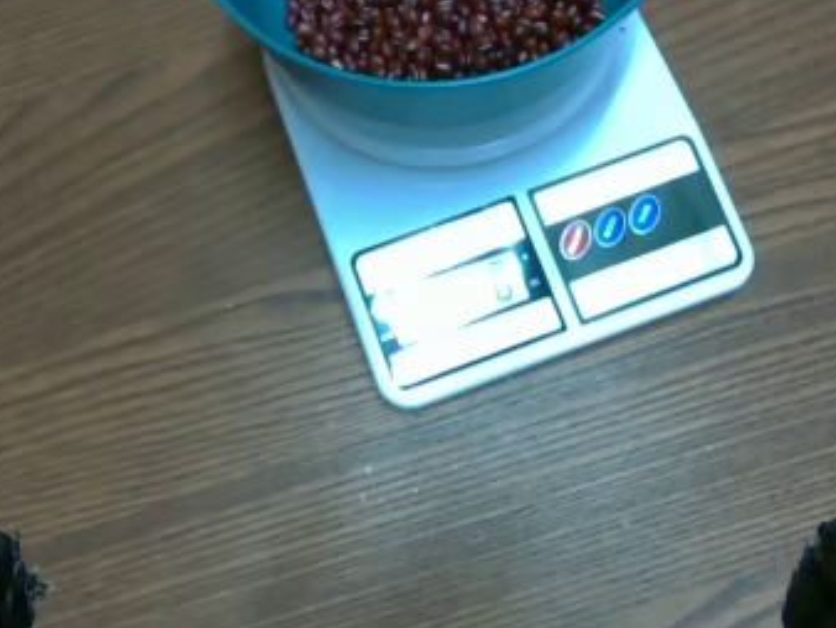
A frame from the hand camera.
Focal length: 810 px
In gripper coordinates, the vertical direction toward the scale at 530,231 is down.
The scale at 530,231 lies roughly 22.5 cm from the fingertips.
